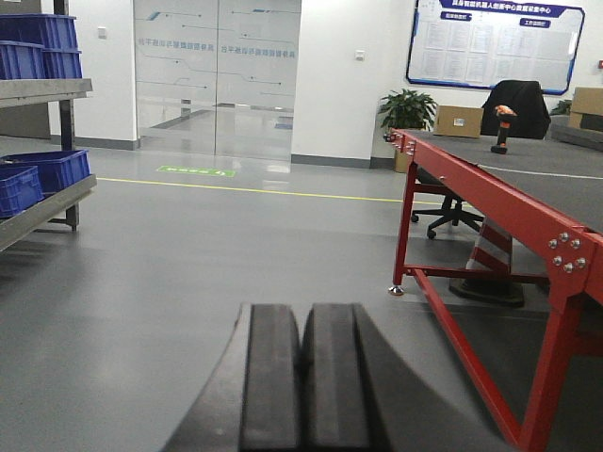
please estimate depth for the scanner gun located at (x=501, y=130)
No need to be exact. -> About 1.9 meters from the camera.
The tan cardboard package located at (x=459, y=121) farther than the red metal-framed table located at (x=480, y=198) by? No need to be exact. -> Roughly 1.0 meters farther from the camera.
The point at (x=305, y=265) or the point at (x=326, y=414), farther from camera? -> The point at (x=305, y=265) sits farther back.
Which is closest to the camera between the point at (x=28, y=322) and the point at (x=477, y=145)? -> The point at (x=28, y=322) is closest.
